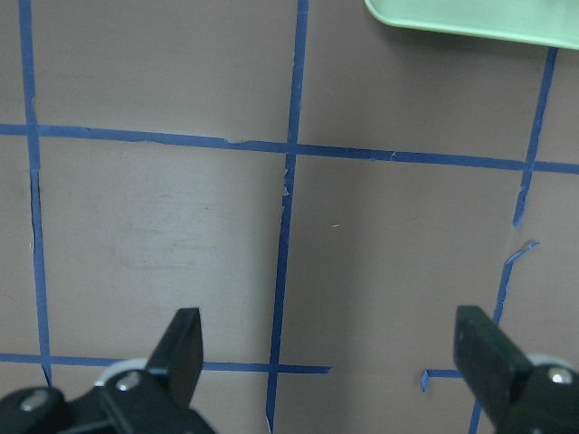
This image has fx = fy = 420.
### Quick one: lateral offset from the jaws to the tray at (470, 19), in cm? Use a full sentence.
The horizontal offset in the image from the tool tip to the tray at (470, 19) is 14.2 cm right.

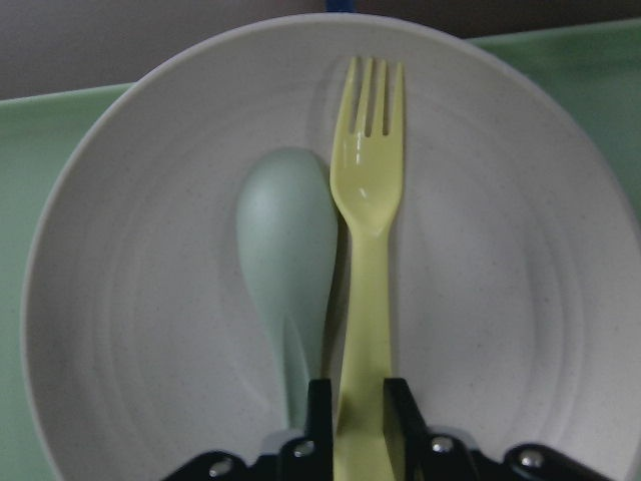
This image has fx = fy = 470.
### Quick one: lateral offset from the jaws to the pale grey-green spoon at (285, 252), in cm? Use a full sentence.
The horizontal offset in the image from the tool tip to the pale grey-green spoon at (285, 252) is 2.4 cm left.

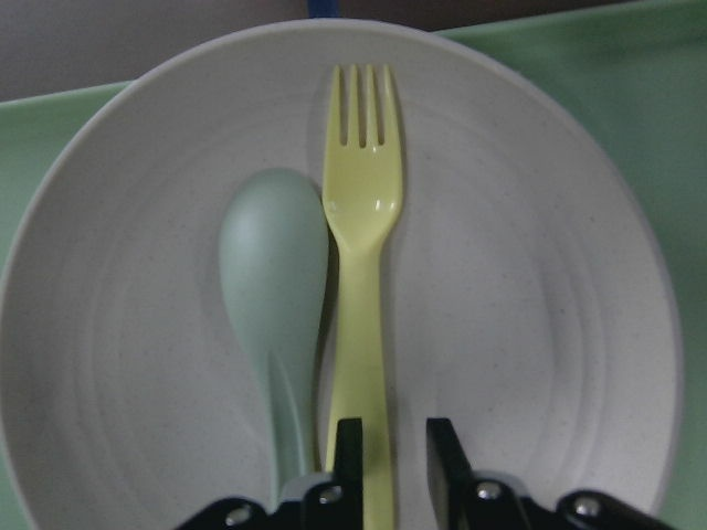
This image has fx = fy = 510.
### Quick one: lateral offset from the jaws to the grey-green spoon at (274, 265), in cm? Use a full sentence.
The horizontal offset in the image from the tool tip to the grey-green spoon at (274, 265) is 3.7 cm left.

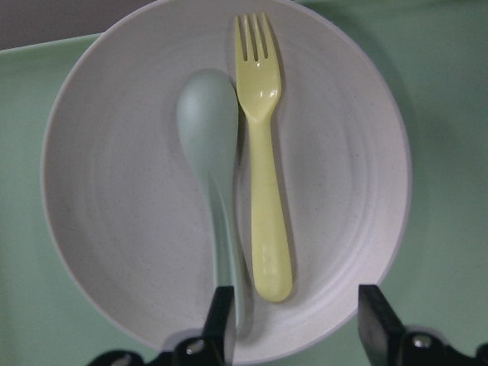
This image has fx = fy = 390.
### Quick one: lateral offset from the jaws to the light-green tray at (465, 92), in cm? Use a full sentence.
The horizontal offset in the image from the tool tip to the light-green tray at (465, 92) is 9.9 cm right.

